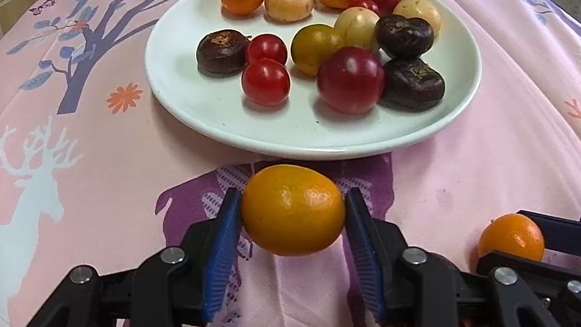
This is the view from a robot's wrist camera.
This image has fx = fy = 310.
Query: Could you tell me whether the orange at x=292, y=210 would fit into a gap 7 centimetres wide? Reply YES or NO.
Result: YES
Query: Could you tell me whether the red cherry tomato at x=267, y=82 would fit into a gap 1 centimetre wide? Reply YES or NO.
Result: NO
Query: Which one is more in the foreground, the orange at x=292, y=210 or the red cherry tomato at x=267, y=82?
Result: the orange
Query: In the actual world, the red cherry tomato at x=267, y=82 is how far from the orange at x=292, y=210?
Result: about 10.0 centimetres
